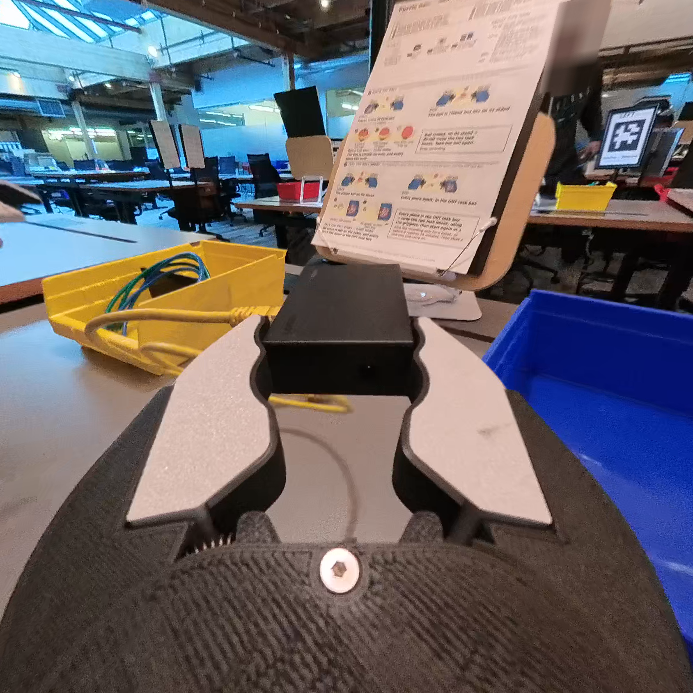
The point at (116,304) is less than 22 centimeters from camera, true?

Nope

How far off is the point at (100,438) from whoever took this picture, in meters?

I'd estimate 0.328 meters.

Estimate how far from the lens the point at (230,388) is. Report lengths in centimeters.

Estimated at 8.9 centimeters.

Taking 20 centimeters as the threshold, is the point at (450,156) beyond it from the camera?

Yep

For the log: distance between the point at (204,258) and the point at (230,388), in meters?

It comes to 0.659 meters.

